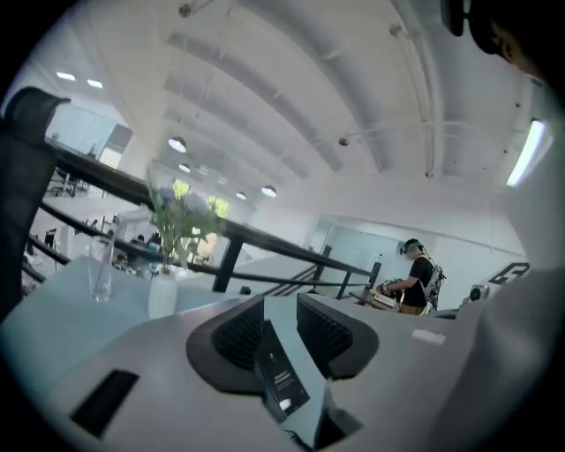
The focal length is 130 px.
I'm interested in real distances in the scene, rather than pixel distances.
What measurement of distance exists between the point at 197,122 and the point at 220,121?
883 mm

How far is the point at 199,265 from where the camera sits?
517 mm

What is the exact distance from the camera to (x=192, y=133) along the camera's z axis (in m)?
3.577

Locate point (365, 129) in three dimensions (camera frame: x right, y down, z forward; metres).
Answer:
(1.601, -1.884, 1.991)

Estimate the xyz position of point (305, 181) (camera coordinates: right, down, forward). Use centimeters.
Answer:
(84.7, -167.6, 474.1)

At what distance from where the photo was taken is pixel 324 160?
3.457 metres

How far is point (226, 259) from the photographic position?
0.557 m

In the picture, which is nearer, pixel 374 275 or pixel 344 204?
pixel 374 275

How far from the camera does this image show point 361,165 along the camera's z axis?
300.1cm

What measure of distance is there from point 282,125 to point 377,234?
4.398 m

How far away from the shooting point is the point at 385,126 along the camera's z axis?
1.745 metres

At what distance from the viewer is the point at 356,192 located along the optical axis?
3.250 m

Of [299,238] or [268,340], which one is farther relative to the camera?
[299,238]

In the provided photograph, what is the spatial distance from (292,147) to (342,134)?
150.5cm

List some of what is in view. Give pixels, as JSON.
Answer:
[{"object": "phone", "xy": [282, 381]}, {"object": "person", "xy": [414, 276]}]

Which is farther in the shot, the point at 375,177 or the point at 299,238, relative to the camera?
the point at 299,238

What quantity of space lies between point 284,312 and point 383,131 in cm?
323.4

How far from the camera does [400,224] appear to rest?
230.4cm
